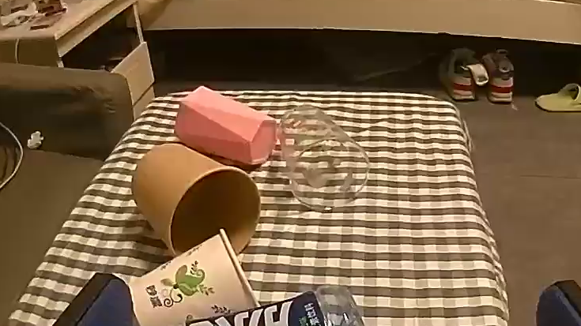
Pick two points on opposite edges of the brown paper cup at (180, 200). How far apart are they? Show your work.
Physical span ≈ 11.2 cm
Endpoints: (132, 179), (253, 231)
Apparent span = √((253 - 132)² + (231 - 179)²) = 132 px
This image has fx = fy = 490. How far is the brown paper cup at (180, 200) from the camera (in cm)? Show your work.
Distance = focal length · physical span / apparent span = 490 · 11.2 / 132 = 41.6 cm
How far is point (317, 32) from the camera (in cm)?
187.6
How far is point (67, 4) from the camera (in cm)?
114.3
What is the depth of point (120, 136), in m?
0.872
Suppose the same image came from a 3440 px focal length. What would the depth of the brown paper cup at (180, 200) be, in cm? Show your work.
Distance = focal length · physical span / apparent span = 3440 · 11.2 / 132 = 291.9 cm
